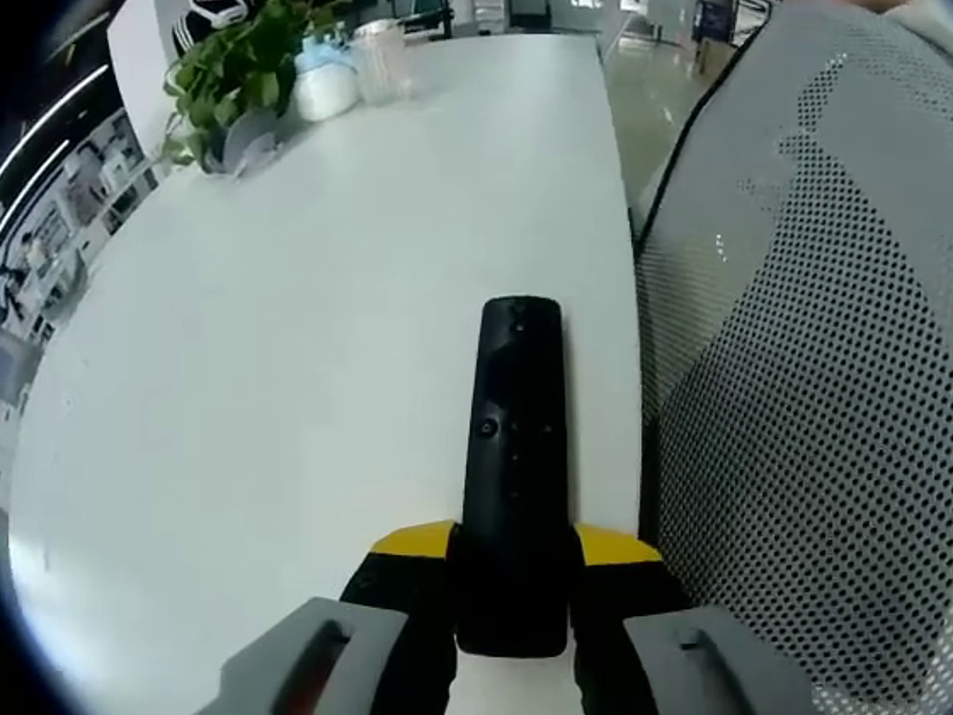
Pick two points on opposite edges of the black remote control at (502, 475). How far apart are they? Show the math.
True size ≈ 3.3 cm
Opposite edges: (466, 473), (565, 480)
Apparent size = √((565 - 466)² + (480 - 473)²) = 99 px
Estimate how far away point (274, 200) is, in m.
0.293
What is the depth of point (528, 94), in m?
0.406
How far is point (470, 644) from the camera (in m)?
0.077
